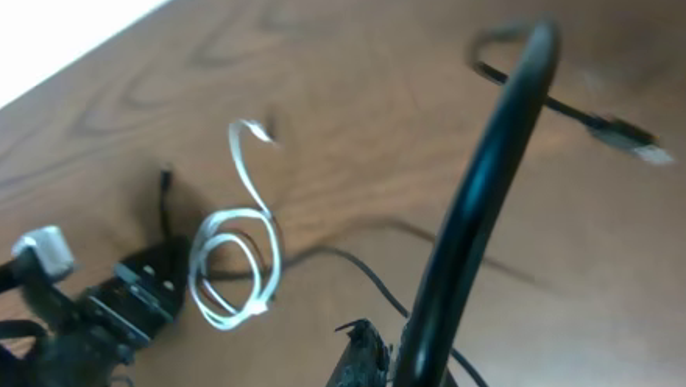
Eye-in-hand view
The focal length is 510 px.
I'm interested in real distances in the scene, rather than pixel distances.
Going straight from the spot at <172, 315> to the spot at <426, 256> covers 22.5 centimetres.
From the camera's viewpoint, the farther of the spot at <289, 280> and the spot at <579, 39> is the spot at <289, 280>.
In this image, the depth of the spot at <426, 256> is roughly 41.2 centimetres.
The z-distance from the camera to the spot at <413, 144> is 43.5 centimetres.
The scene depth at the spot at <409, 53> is 45.3 centimetres.
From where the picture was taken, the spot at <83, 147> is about 64.3 centimetres away.
